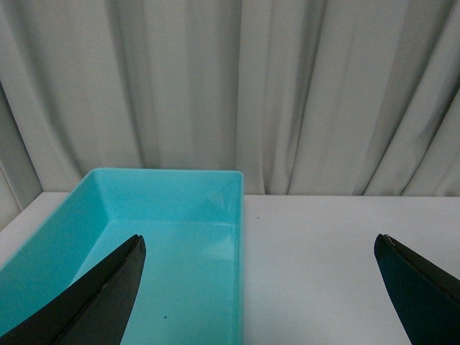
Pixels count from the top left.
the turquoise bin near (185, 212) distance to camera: 0.481 m
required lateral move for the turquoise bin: left
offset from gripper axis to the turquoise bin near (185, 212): 0.082 m to the left and 0.223 m down
